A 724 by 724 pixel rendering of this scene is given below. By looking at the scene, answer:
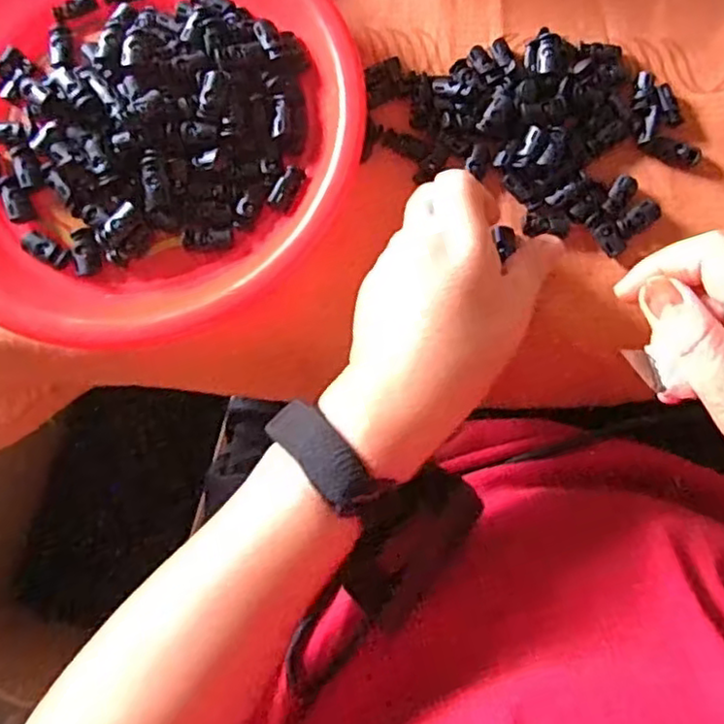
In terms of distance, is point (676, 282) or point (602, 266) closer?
point (676, 282)

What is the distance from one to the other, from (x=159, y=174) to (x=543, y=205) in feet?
0.727

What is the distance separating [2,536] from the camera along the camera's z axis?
0.785 m

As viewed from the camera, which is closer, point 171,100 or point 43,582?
point 171,100

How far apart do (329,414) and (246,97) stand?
189 mm

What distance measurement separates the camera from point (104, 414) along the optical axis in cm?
84.0

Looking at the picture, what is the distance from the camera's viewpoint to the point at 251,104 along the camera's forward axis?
362 millimetres

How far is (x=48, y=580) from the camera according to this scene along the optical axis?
83.1 centimetres

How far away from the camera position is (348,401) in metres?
0.308

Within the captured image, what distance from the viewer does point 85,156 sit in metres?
0.365

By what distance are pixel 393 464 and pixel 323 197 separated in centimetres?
15.1

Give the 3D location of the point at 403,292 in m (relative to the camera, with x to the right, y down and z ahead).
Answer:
(0.020, -0.037, 0.321)

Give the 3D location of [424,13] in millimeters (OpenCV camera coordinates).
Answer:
(41, -230, 393)

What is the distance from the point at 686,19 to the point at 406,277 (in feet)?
0.880

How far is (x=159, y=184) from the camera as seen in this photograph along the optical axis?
0.360 metres

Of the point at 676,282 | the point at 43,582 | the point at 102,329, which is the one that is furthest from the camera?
the point at 43,582

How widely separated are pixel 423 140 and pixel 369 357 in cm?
15.3

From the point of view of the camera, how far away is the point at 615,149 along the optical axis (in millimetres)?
376

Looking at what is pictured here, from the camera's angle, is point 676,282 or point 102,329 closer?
point 676,282

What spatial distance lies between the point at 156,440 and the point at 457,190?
66.2 centimetres

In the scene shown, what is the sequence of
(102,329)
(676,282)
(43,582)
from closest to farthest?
(676,282) < (102,329) < (43,582)

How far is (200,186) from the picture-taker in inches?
14.31

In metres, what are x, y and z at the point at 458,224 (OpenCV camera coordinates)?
(0.048, -0.071, 0.318)
